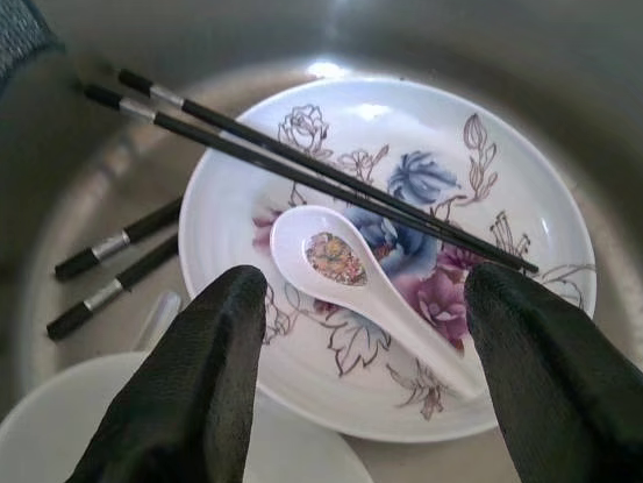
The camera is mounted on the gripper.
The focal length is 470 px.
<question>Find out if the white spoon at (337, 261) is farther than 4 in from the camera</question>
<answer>Yes</answer>
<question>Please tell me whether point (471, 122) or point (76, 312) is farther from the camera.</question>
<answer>Point (471, 122)</answer>
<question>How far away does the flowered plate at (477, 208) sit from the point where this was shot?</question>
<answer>9.3 in</answer>
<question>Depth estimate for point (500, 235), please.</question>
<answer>9.1 in</answer>
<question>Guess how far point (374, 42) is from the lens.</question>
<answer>10.1 in</answer>
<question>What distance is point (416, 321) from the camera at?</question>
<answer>8.0 in</answer>
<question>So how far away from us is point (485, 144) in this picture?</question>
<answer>9.3 in</answer>
